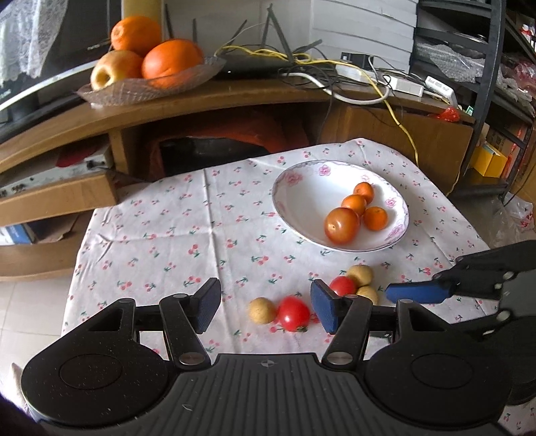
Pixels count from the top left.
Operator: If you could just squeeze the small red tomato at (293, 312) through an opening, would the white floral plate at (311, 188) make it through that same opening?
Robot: No
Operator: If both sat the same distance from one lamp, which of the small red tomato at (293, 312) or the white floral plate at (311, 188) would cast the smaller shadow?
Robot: The small red tomato
